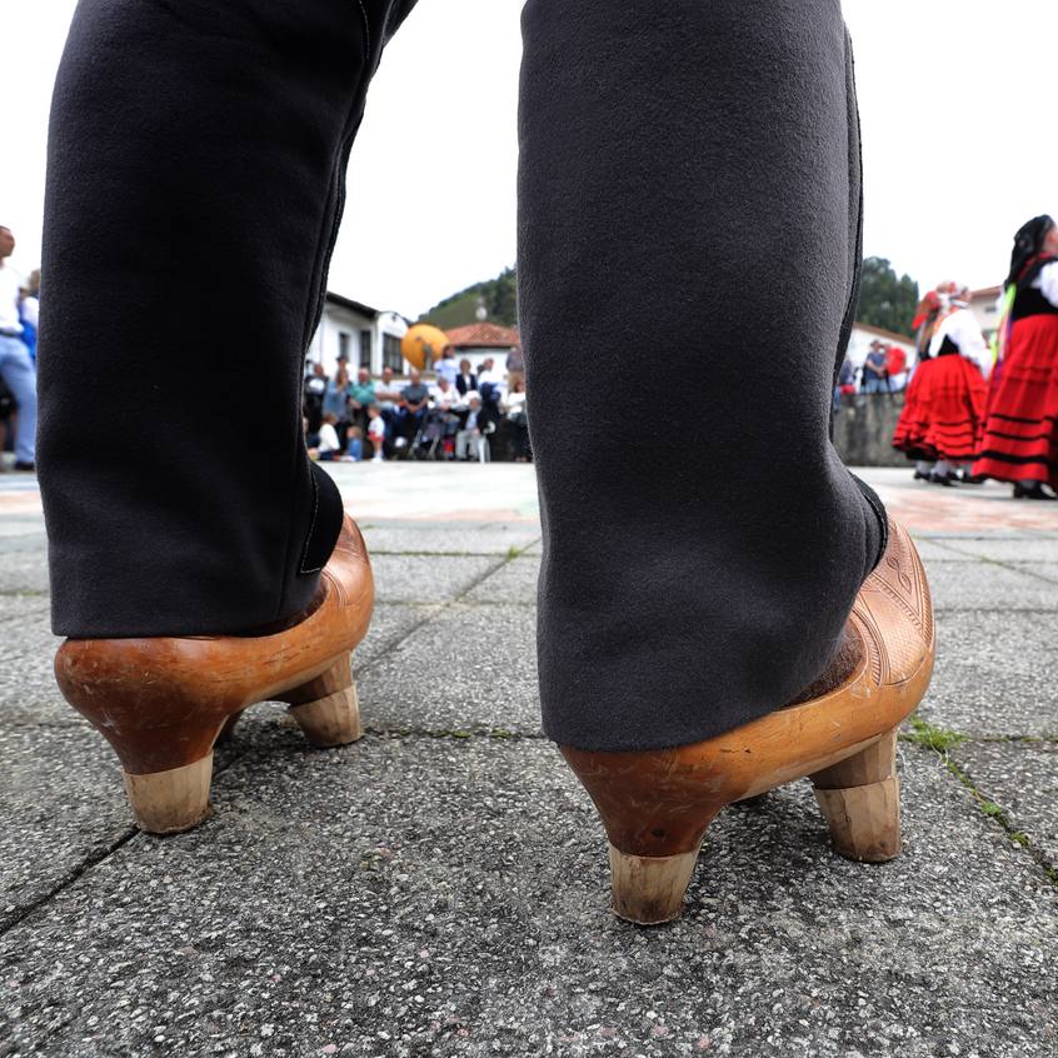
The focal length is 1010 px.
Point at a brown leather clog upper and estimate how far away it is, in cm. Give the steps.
Position in the image: (213, 669)
Edge pixels: (91, 723), (372, 598)
Span in pixels = √((372 − 91)² + (723 − 598)²) = 308 px
Actual span ≈ 17.8 cm
Distance = focal length × actual span / span in pixels = 1010 × 17.8 / 308 = 58.4 cm
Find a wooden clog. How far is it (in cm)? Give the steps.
Position in the image: (778, 753)
Edge pixels: (613, 874), (931, 642)
Span in pixels = √((931 − 613)² + (874 − 642)²) = 394 px
Actual span ≈ 21.3 cm
Distance = focal length × actual span / span in pixels = 1010 × 21.3 / 394 = 54.6 cm
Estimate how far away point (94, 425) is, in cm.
58.4
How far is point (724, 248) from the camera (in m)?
0.511
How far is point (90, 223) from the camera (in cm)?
57.6
